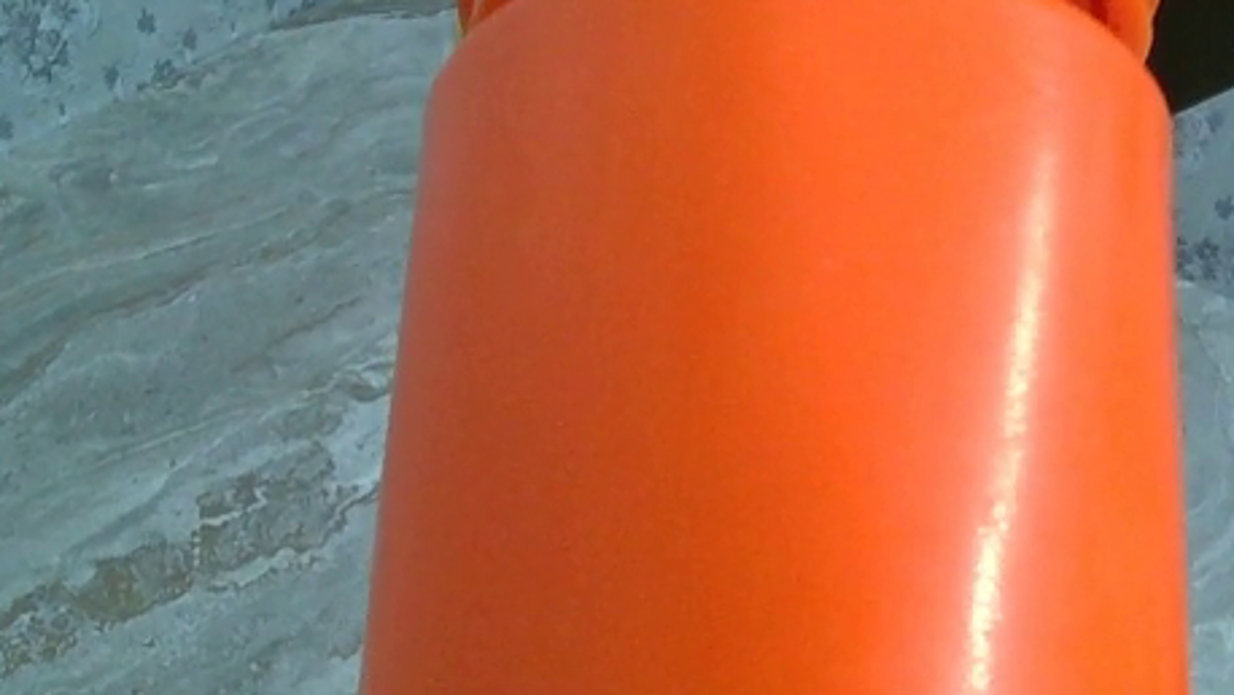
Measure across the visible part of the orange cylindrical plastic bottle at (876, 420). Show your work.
Physical span ≈ 4.7 cm
Endpoints: (394, 420), (1173, 420)
Span in the image = 1173 - 394 = 779 px
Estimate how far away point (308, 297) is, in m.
0.45
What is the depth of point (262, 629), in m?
0.35
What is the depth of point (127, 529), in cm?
36.0
